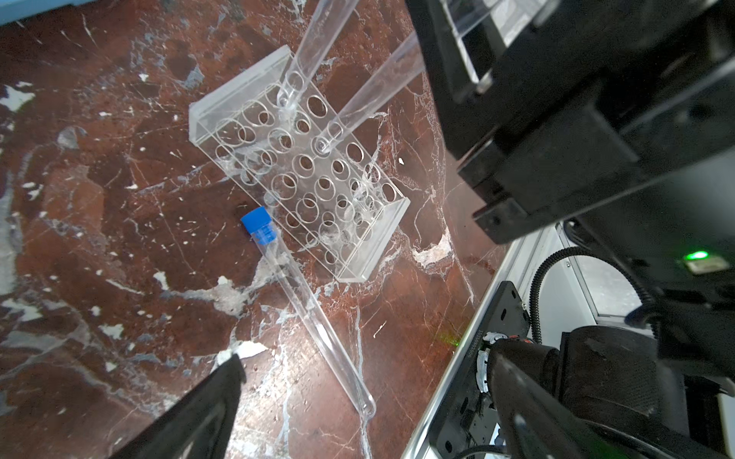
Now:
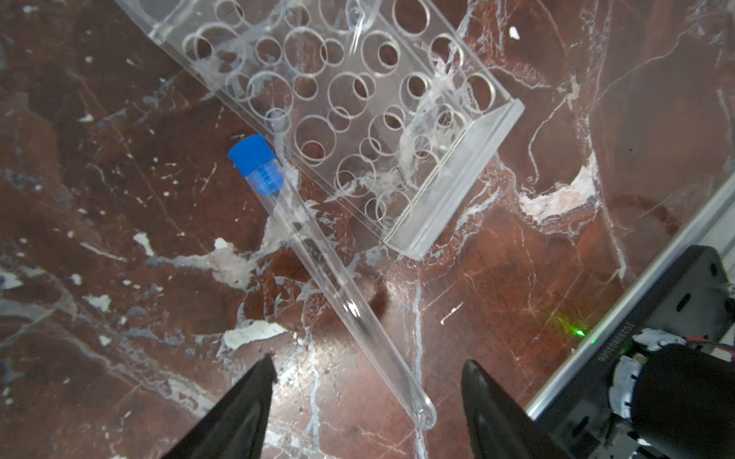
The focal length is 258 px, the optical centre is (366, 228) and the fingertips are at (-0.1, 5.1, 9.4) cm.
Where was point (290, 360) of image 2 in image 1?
[269, 373]
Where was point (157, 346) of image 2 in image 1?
[158, 369]
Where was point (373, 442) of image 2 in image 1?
[330, 442]
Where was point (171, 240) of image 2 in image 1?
[184, 277]
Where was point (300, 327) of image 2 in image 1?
[277, 345]
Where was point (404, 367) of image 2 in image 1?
[354, 371]
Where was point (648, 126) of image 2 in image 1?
[470, 214]
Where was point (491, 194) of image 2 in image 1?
[397, 249]
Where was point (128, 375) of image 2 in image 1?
[127, 399]
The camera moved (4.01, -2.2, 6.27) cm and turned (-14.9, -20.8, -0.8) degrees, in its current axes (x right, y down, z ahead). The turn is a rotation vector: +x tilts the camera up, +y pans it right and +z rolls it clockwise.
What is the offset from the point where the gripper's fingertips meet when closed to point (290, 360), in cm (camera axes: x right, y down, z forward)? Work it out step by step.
Match in image 1: (269, 373)
Lens distortion: small
Without the rotation = (269, 373) rotated by (14.9, 20.8, 0.8) degrees = (370, 288)
Shift in x = 370 - 290 = 80 px
Pixels from centre = 370 - 366 = 4 px
Depth = (focal length · move right - pixels from centre · move ahead) / shift = (258 · 4.01 - 4 · 6.27) / 80 = (1034.58 - 25.08) / 80 = 1009.5 / 80 = 12.6 cm
Right of the camera ≈ -3.7 cm
Down from the camera ≈ 6.0 cm
From the fingertips = (right, down, depth) - fingertips = (-3.7, 6.0, 12.6) - (-0.1, 5.1, 9.4) = (-3.6, 0.9, 3.2) cm
Between the fingers? no
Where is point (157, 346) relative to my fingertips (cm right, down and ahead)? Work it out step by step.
Match in image 1: (158, 369)
Lens distortion: small
Without the rotation = (158, 369) rotated by (14.9, 20.8, 0.8) degrees = (291, 273)
Shift in x = 291 - 157 = 134 px
Pixels from centre = 291 - 366 = -75 px
Depth = (focal length · move right - pixels from centre · move ahead) / shift = (258 · 4.01 - (-75) · 6.27) / 134 = (1034.58 - (-470.25)) / 134 = 1504.83 / 134 = 11.2 cm
Right of the camera ≈ -9.1 cm
Down from the camera ≈ 4.8 cm
From the fingertips = (right, down, depth) - fingertips = (-9.1, 4.8, 11.2) - (-0.1, 5.1, 9.4) = (-9.0, -0.3, 1.8) cm
Between the fingers? no
